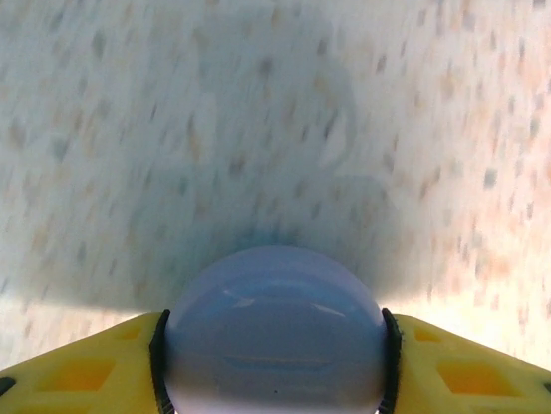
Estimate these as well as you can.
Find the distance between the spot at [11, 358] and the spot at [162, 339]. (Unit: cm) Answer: That's roughly 5.4 centimetres.
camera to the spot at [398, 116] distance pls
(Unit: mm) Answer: About 88 millimetres.
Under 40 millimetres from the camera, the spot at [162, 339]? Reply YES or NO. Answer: NO
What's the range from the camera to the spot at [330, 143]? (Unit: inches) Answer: It's roughly 3.5 inches from the lens.
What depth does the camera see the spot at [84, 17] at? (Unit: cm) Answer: Roughly 8.0 centimetres.
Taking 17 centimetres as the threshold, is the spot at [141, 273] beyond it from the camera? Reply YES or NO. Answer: NO
